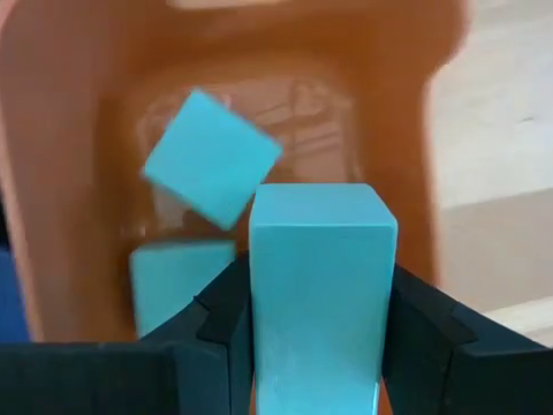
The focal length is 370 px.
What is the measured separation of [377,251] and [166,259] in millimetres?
74

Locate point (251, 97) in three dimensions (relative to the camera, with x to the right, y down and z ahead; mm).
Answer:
(-10, -43, 146)

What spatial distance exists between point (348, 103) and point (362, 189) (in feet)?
0.207

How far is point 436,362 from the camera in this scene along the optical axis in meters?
0.063

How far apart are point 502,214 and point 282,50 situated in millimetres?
117

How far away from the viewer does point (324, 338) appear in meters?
0.081

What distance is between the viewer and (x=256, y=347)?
0.082 m

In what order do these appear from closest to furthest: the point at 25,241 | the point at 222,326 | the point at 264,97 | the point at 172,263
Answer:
the point at 222,326 → the point at 25,241 → the point at 172,263 → the point at 264,97

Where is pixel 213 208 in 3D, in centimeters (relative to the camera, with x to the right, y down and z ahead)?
(-1.9, 0.0, 11.0)

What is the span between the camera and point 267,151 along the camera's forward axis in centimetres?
11.0

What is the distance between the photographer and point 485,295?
0.531 feet

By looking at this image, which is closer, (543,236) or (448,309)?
(448,309)

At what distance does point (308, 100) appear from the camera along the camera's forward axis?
0.147 metres

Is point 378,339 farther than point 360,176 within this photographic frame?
No

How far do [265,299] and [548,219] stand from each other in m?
0.152

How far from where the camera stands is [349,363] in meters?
0.083

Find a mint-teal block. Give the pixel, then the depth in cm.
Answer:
[319,271], 7.7 cm

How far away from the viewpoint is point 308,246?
0.247 feet
